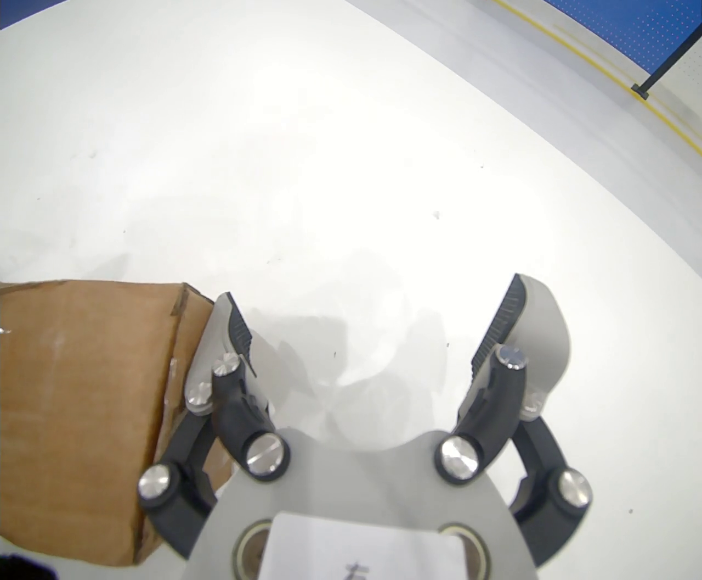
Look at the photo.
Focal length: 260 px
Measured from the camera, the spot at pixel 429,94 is 28 cm away.
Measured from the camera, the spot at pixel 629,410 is 17 cm away.
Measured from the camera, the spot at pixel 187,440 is 7 cm away.
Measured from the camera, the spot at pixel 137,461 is 6 cm away.
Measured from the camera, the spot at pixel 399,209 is 21 cm away.
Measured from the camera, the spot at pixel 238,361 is 8 cm away.
